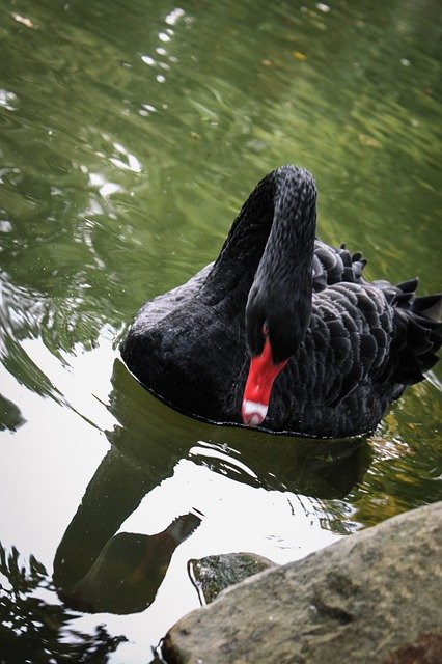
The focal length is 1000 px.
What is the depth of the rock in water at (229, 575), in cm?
280.7
